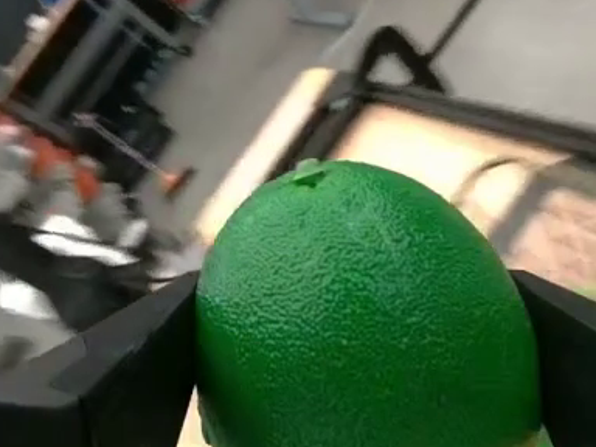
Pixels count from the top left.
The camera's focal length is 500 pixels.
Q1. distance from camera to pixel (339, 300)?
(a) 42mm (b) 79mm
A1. b

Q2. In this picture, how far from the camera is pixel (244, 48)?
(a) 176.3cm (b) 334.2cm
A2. b

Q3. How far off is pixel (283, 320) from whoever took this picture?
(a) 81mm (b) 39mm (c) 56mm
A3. a

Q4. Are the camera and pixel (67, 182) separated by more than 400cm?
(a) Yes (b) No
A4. b

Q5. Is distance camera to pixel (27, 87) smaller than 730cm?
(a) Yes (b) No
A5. a

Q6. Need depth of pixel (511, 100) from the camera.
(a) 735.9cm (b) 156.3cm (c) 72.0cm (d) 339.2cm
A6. b

